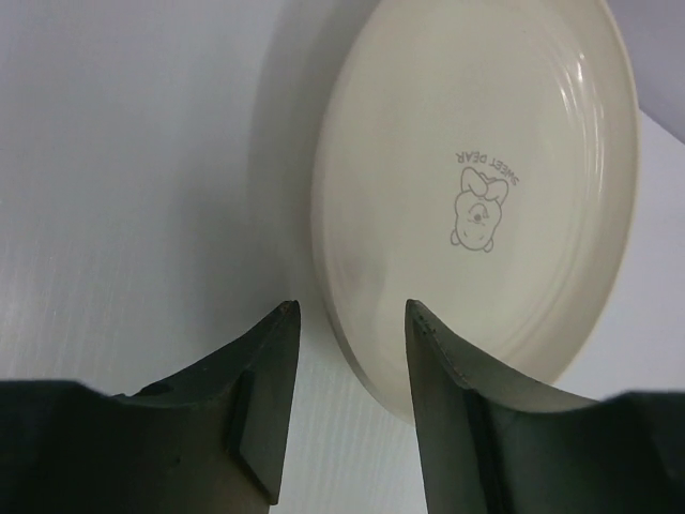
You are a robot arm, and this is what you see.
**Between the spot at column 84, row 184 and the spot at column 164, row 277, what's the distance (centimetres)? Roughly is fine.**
3 cm

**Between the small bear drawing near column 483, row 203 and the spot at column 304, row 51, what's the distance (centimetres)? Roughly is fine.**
11 cm

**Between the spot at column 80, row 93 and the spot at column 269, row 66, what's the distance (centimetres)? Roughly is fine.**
6 cm

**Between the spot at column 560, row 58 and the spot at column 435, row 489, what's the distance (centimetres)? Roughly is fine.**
19 cm

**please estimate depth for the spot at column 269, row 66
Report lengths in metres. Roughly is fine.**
0.14 m

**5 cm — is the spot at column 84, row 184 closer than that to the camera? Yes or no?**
No

